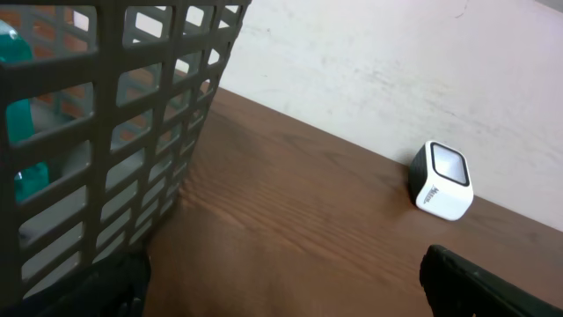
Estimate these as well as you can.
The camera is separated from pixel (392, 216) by 44.3 cm.
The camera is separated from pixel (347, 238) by 36.7 cm.
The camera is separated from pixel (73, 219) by 12.0 cm.
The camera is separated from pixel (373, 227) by 40.3 cm.
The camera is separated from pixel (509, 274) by 42.8 cm.
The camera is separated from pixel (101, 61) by 8.9 cm.
